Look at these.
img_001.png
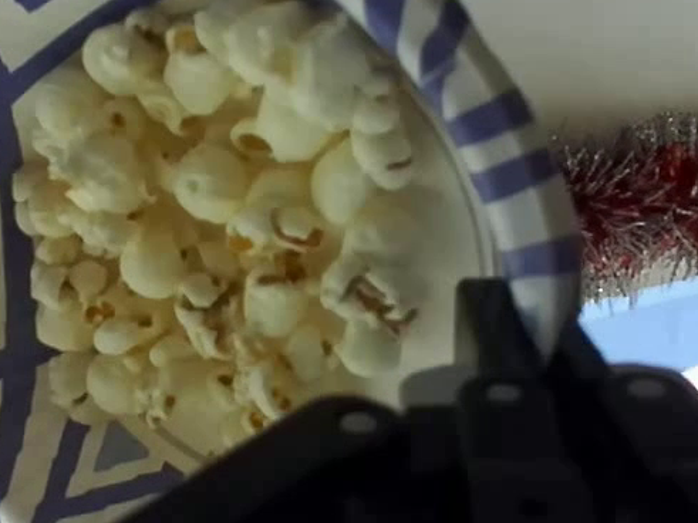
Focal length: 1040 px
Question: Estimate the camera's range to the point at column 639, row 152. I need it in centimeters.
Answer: About 50.0 centimetres

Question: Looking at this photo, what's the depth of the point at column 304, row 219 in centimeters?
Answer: About 18.4 centimetres

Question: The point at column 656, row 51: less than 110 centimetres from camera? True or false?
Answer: True

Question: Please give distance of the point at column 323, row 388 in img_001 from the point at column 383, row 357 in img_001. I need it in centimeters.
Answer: About 1.6 centimetres

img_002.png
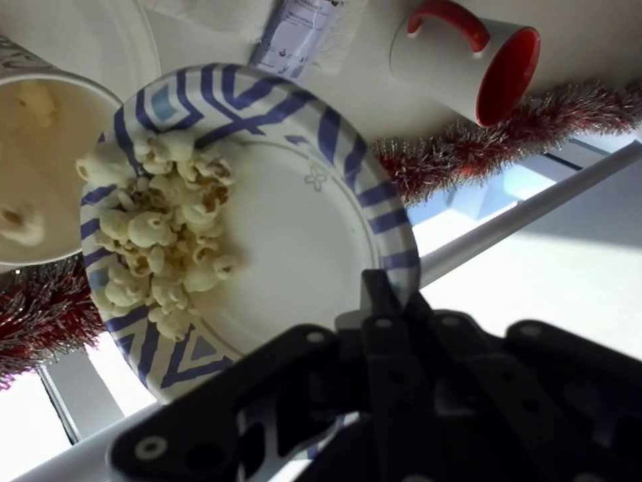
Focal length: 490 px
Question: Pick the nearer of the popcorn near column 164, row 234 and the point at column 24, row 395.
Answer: The popcorn near column 164, row 234

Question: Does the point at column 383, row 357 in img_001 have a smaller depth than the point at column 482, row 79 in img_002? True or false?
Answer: True

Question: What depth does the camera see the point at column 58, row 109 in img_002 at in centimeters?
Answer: About 26.4 centimetres

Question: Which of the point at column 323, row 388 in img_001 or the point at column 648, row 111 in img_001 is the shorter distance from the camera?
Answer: The point at column 323, row 388 in img_001

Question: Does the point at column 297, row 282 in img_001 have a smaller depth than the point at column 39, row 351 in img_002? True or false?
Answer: True

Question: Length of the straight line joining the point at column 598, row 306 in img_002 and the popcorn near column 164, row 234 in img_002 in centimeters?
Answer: About 66.2 centimetres

